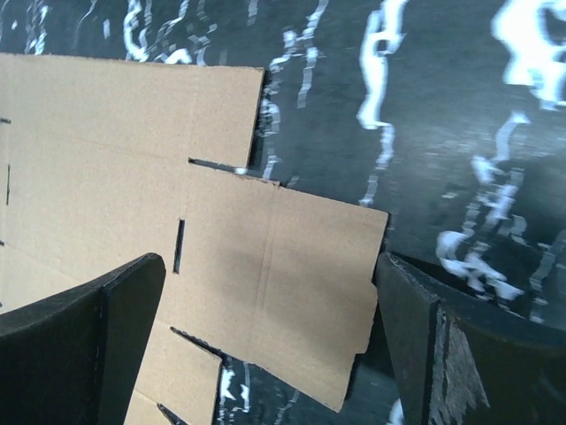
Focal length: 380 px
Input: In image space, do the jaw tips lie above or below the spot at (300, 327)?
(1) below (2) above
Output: 2
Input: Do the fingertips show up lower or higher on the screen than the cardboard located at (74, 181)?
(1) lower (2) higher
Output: 1
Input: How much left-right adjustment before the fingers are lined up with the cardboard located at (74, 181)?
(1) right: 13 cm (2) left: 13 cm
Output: 2
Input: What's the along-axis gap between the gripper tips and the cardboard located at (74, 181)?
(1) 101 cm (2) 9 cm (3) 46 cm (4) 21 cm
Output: 2
